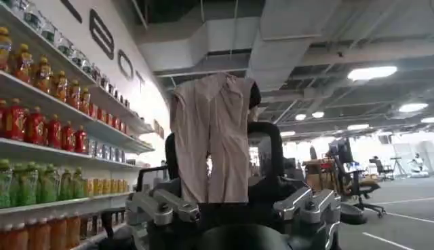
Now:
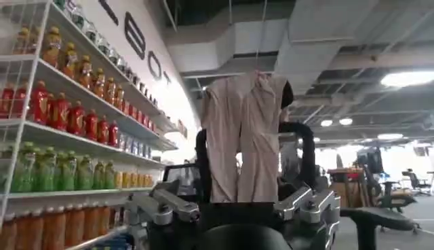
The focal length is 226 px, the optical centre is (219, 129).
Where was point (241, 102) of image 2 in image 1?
[209, 105]
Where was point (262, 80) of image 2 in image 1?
[230, 81]
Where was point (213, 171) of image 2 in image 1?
[183, 175]
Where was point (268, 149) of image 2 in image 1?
[238, 149]
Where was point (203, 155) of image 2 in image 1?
[173, 160]
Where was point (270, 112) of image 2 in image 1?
[239, 113]
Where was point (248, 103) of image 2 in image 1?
[216, 105]
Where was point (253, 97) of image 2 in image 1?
[221, 99]
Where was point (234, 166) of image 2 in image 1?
[204, 169]
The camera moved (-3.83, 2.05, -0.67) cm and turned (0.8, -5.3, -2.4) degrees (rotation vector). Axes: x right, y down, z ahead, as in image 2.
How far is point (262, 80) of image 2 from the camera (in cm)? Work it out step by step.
Same point in image 1: (230, 81)
Lens distortion: small
Corrected for the turn = (230, 81) rotated by (-0.8, 5.3, 2.4) degrees = (253, 85)
Shift in x = 253 − 262 = -9 px, too small to triangulate
Depth by eye ≈ 84.5 cm
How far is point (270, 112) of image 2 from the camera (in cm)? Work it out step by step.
Same point in image 1: (239, 113)
Lens distortion: small
Corrected for the turn = (239, 113) rotated by (-0.8, 5.3, 2.4) degrees = (261, 117)
Shift in x = 261 − 270 = -9 px, too small to triangulate
Depth by eye ≈ 81.6 cm
